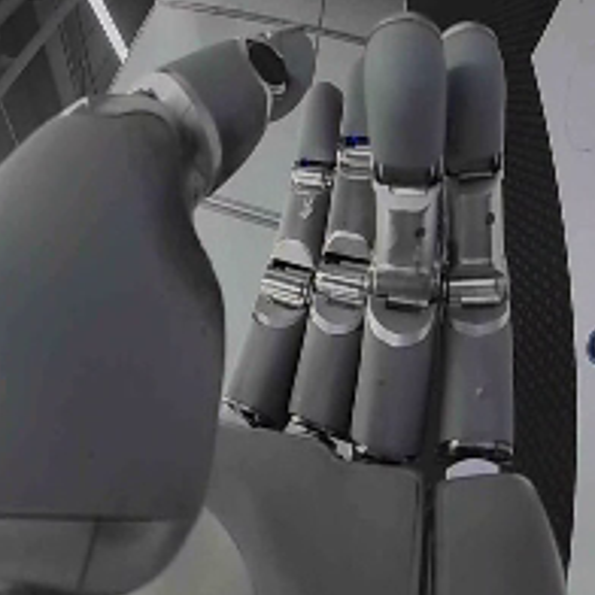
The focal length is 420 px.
<question>Which one is deeper in the image, the spot at pixel [226, 1] or the spot at pixel [547, 25]?</question>
<answer>Between the spot at pixel [226, 1] and the spot at pixel [547, 25], the one that lies farther from the camera is the spot at pixel [226, 1].</answer>
<question>Which one is deeper in the image, the spot at pixel [541, 113] or the spot at pixel [37, 74]?</question>
<answer>Between the spot at pixel [541, 113] and the spot at pixel [37, 74], the one that lies farther from the camera is the spot at pixel [37, 74].</answer>
<question>Which one is deeper in the image, the spot at pixel [550, 116] or the spot at pixel [271, 16]?</question>
<answer>Between the spot at pixel [550, 116] and the spot at pixel [271, 16], the one that lies farther from the camera is the spot at pixel [271, 16].</answer>
<question>What's the depth of the spot at pixel [514, 53] in this frame?</question>
<answer>The image puts the spot at pixel [514, 53] at a depth of 35 cm.</answer>
<question>In the actual world, the spot at pixel [547, 25] is how far from the spot at pixel [541, 113]?</question>
<answer>From the spot at pixel [547, 25] to the spot at pixel [541, 113] it is 6 cm.</answer>
<question>Estimate, in the real 3D scene, the distance from the spot at pixel [271, 16] to the spot at pixel [226, 1].</question>
<answer>The 3D distance between the spot at pixel [271, 16] and the spot at pixel [226, 1] comes to 24 cm.</answer>
